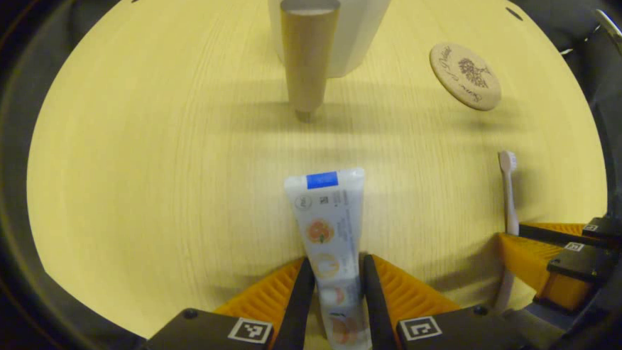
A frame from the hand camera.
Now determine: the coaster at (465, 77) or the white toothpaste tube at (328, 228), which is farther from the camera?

coaster

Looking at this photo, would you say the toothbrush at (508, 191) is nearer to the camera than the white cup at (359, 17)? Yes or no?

No.

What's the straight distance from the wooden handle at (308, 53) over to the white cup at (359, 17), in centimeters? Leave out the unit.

5

